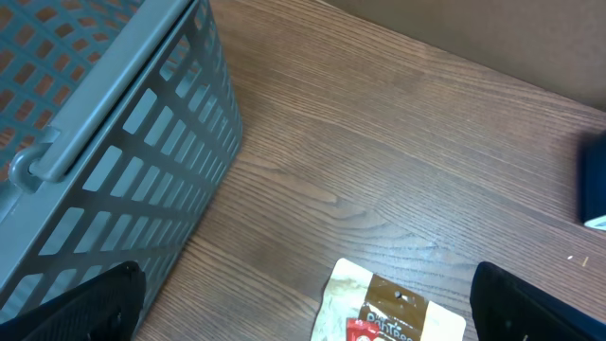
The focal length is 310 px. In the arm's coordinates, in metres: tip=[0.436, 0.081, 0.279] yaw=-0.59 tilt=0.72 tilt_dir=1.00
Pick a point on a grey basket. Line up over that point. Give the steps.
Grey basket: pixel (116, 174)
Spot straight below the gripper: (308, 262)
Gap right in the picture ≈ -0.102 m
Gap up in the picture ≈ 0.048 m
Picture right, in the arm's axes = (cos(yaw), sin(yaw)) = (cos(-0.59), sin(-0.59)) = (0.831, -0.556)
Picture up, in the arm's axes = (-sin(yaw), cos(yaw)) = (0.556, 0.831)
Move = gap right · picture right + gap up · picture up = -0.102 · (0.831, -0.556) + 0.048 · (0.556, 0.831) = (-0.058, 0.097) m
Target = tip + move = (0.436, 0.081) + (-0.058, 0.097) = (0.378, 0.178) m
Distance to move = √((-0.058)² + 0.097²) = 0.113 m
Lined up before the move (within 0.02 m)? 0.113 ≥ 0.02, so no
